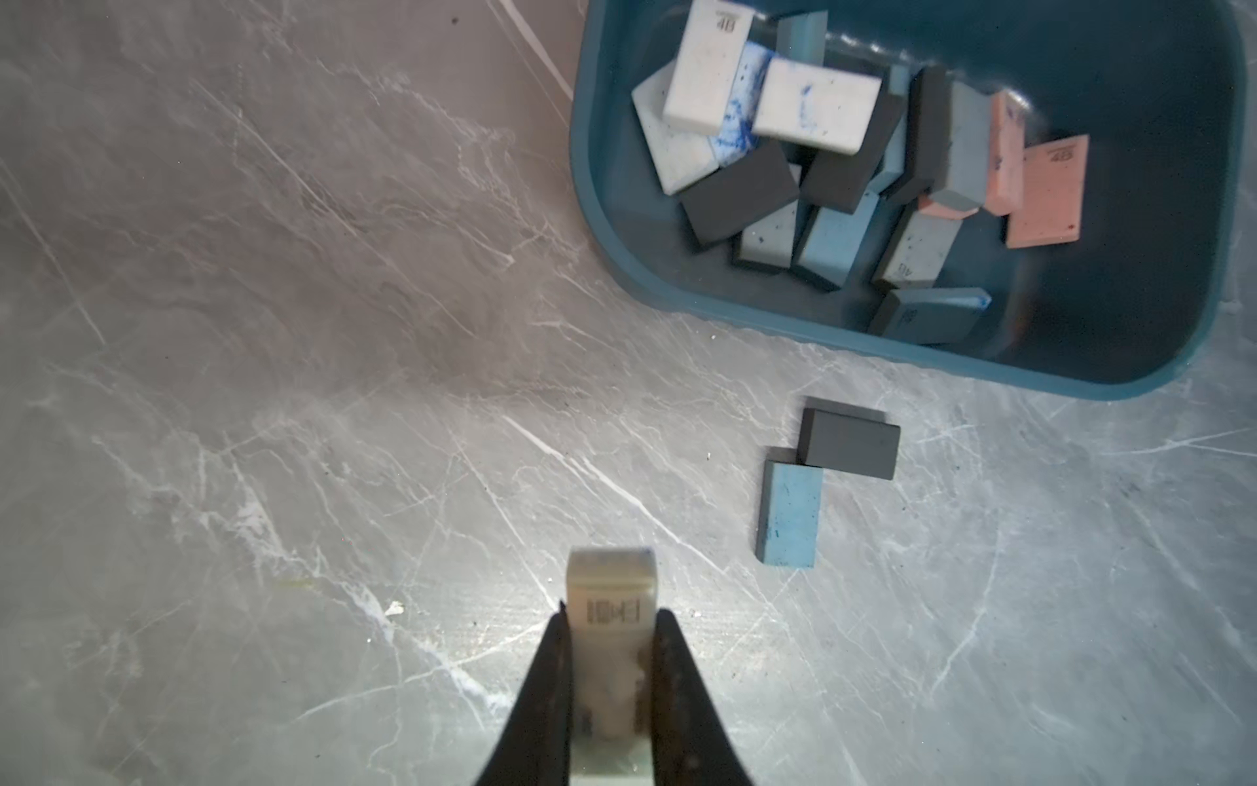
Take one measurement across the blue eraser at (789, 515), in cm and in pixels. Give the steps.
True size ≈ 2.8 cm
Edge pixels: (760, 512), (818, 518)
Size in the image = sqrt((818 - 760)^2 + (518 - 512)^2) = 58 px
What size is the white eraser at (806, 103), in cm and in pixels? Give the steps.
True size ≈ 4.5 cm
Edge pixels: (761, 94), (870, 117)
Size in the image = sqrt((870 - 761)^2 + (117 - 94)^2) = 111 px
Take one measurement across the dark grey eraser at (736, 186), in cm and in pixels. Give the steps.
True size ≈ 2.5 cm
Edge pixels: (726, 167), (755, 221)
Size in the image = sqrt((755 - 726)^2 + (221 - 167)^2) = 61 px
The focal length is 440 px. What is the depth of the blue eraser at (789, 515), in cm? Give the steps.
Depth = focal length * true size / size in the image = 440 * 2.8 / 58 = 21.2 cm
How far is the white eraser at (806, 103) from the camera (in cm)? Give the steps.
Depth = focal length * true size / size in the image = 440 * 4.5 / 111 = 17.8 cm
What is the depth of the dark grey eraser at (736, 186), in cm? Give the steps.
Depth = focal length * true size / size in the image = 440 * 2.5 / 61 = 18.0 cm
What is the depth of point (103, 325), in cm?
18.1
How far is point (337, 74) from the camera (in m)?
0.191
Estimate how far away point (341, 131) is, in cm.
19.1
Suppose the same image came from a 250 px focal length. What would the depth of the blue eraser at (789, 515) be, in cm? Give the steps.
Depth = focal length * true size / size in the image = 250 * 2.8 / 58 = 12.1 cm
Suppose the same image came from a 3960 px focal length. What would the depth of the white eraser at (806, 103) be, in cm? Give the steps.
Depth = focal length * true size / size in the image = 3960 * 4.5 / 111 = 160.5 cm
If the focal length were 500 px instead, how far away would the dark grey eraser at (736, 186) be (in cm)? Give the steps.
Depth = focal length * true size / size in the image = 500 * 2.5 / 61 = 20.5 cm
